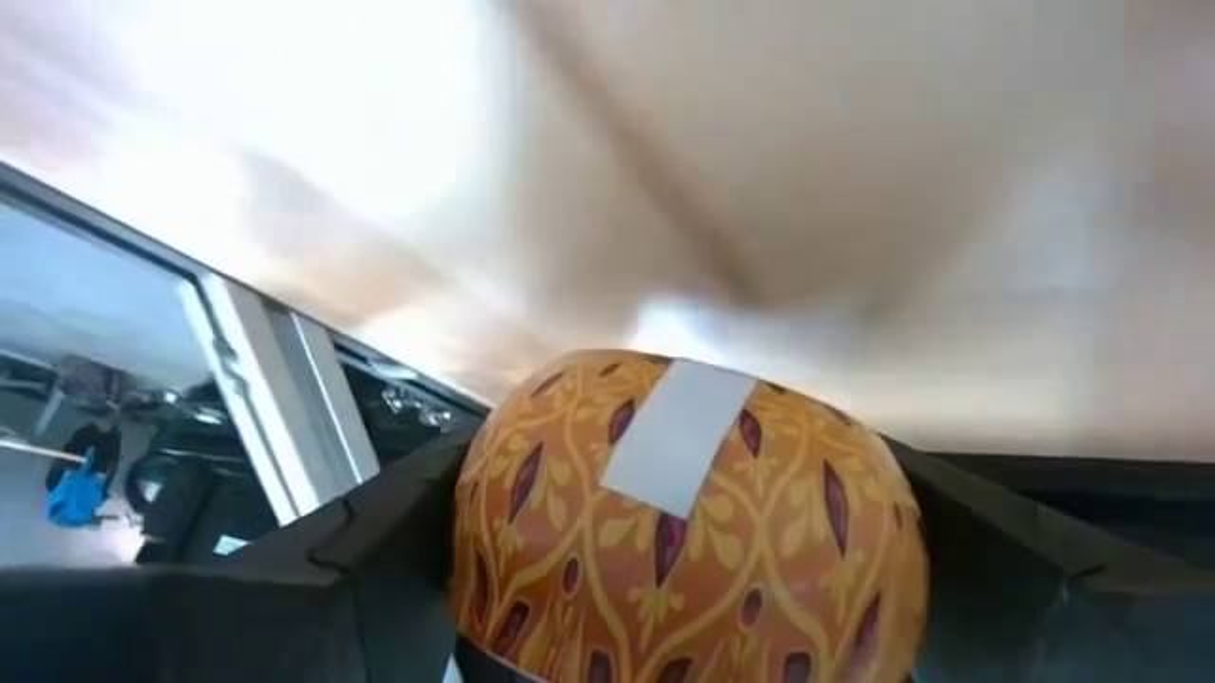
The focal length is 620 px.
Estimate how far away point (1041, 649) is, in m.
0.06
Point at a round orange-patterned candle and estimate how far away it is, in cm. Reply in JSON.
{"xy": [631, 581], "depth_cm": 6.3}
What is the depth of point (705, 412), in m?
0.07
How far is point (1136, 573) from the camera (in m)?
0.06
